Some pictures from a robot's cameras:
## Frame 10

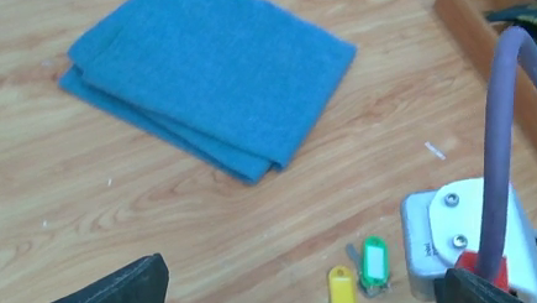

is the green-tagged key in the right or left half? right
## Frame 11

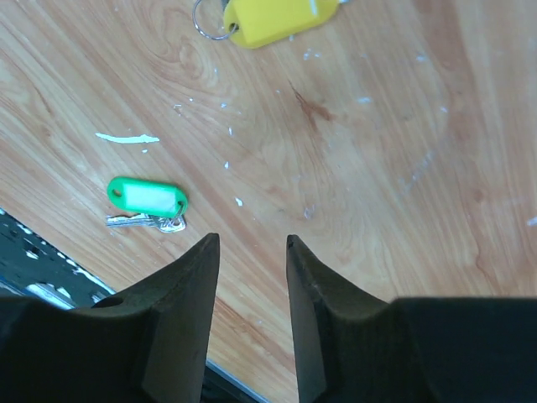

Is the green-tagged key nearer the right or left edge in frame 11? left
